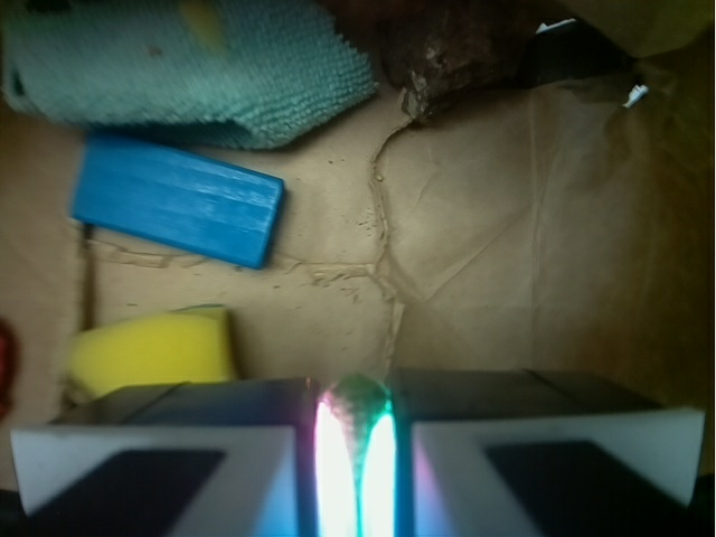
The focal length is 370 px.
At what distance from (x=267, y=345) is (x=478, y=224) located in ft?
0.279

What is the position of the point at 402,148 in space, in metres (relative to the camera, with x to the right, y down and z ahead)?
(0.021, -0.043, 0.127)

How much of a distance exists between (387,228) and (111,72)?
9.3cm

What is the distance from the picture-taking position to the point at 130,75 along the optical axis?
0.090 m

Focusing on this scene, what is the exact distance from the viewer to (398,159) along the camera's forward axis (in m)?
0.128

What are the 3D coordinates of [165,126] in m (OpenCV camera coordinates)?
(-0.049, -0.041, 0.101)

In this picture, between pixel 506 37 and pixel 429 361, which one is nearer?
pixel 506 37

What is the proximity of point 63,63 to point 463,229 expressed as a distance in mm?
127

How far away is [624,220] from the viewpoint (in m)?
0.109

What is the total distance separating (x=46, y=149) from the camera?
122mm

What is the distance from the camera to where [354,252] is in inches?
5.18

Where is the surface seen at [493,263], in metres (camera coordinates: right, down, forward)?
(0.054, -0.003, 0.128)

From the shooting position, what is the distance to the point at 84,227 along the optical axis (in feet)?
0.401

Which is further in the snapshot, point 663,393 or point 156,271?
point 156,271

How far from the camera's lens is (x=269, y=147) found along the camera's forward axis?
117mm

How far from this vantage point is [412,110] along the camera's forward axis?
0.377ft

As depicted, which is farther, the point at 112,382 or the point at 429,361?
the point at 429,361

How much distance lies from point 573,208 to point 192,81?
0.121 metres

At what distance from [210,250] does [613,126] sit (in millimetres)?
129

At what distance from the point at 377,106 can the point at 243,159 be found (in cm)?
5.0

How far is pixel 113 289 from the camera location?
127 millimetres
